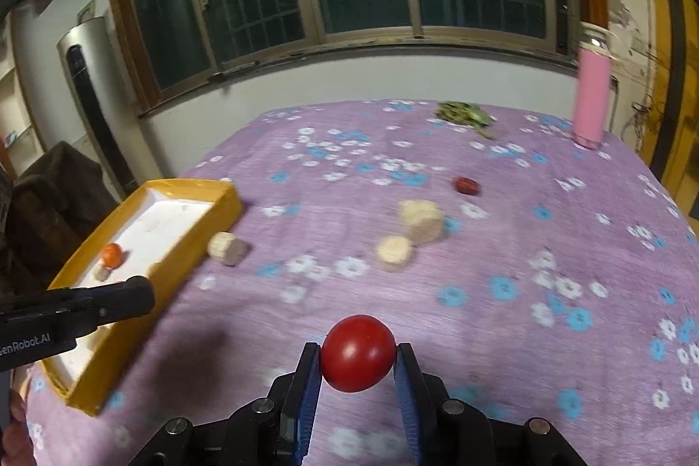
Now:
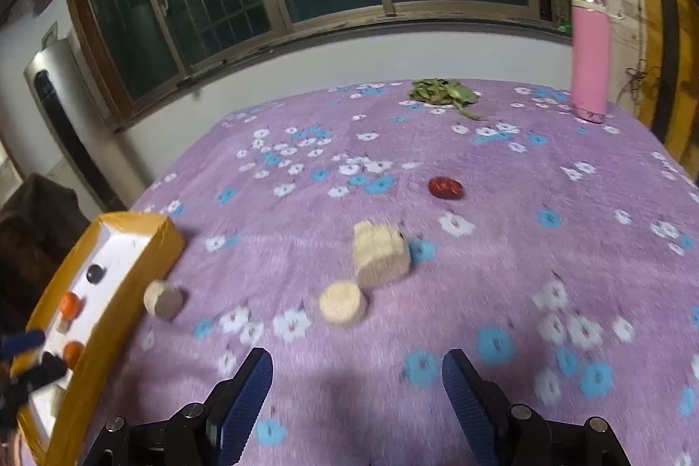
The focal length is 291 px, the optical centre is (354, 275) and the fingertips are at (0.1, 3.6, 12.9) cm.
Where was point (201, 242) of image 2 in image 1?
[259, 210]
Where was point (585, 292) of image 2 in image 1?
[569, 263]
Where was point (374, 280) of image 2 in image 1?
[417, 238]
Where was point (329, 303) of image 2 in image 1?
[384, 250]
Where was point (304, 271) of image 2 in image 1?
[359, 232]
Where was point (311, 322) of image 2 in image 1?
[367, 266]
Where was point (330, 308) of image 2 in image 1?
[385, 253]
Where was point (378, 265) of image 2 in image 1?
[422, 227]
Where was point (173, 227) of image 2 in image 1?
[235, 194]
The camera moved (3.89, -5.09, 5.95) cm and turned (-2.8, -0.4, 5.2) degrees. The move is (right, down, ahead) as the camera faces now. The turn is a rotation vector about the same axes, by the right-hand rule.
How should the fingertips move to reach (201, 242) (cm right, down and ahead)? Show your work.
Same point in image 1: (259, 210)
Lens distortion: too large to triangulate
Estimated depth ~ 27.1 cm
Right of the camera ~ -15.8 cm
Down from the camera ~ -3.4 cm
Offset = (right, down, depth) - fingertips = (-15.8, -3.4, 27.1) - (0.1, 3.6, 12.9) = (-15.9, -7.0, 14.2) cm
Between the fingers? no
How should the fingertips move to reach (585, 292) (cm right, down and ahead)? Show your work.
Same point in image 1: (569, 263)
Lens distortion: too large to triangulate
Estimated depth ~ 14.8 cm
Right of the camera ~ 15.3 cm
Down from the camera ~ 1.1 cm
Offset = (right, down, depth) - fingertips = (15.3, 1.1, 14.8) - (0.1, 3.6, 12.9) = (15.2, -2.5, 1.9) cm
Between the fingers? no
